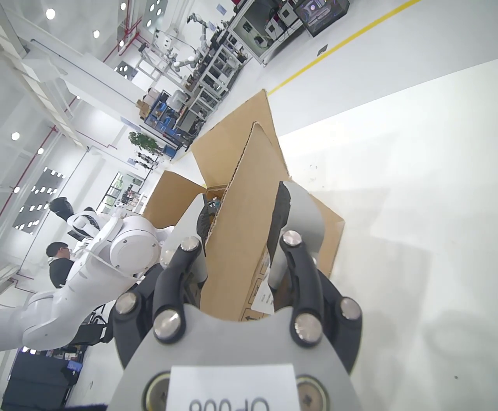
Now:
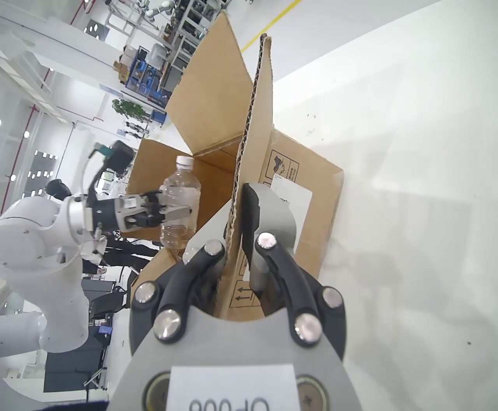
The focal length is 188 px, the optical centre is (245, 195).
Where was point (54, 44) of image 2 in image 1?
[85, 76]
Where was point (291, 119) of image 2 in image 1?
[297, 168]
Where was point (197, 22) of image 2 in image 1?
[217, 77]
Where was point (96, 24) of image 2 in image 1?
[126, 65]
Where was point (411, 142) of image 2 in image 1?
[403, 198]
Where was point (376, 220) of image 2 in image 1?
[374, 266]
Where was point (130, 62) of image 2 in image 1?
[152, 102]
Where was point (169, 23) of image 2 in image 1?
[191, 74]
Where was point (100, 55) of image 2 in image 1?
[125, 92]
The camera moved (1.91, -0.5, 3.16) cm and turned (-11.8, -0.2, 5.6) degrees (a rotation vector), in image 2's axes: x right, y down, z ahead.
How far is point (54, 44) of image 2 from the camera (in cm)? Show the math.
Same point in image 1: (85, 76)
Lens distortion: too large to triangulate
Estimated depth ≈ 418.0 cm
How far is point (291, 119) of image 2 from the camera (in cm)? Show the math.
Same point in image 1: (297, 168)
Lens distortion: small
With the camera's turn undone = (297, 168) rotated by (11.8, 0.2, -5.6) degrees = (296, 121)
Shift in x = 296 − 291 = 5 px, too small to triangulate
Estimated depth ≈ 44.0 cm
